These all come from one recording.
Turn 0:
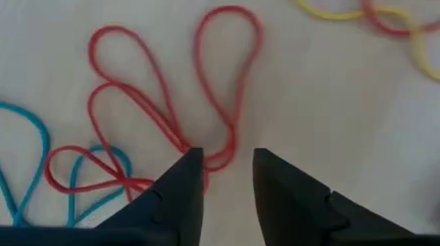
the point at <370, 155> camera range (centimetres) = 16
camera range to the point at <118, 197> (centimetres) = 16
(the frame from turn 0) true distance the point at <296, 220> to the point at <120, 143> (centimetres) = 10
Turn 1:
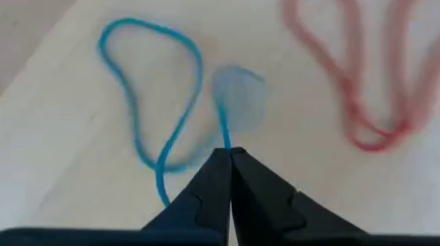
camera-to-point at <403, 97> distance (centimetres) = 15
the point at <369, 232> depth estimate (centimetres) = 17
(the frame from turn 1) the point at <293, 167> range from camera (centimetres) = 15
